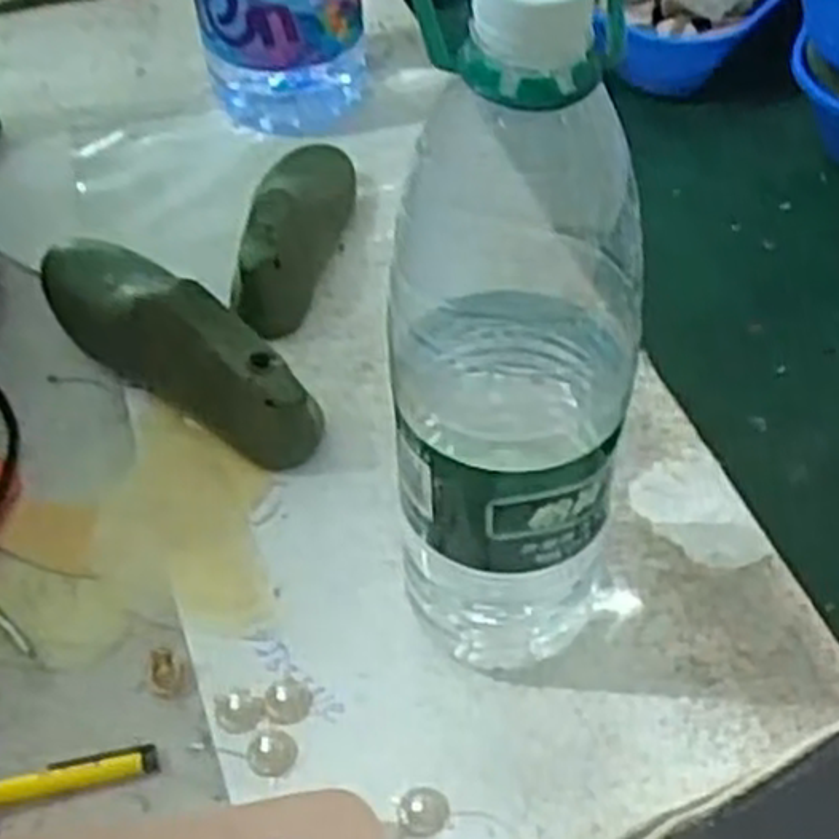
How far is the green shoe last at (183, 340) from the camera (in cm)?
61.3
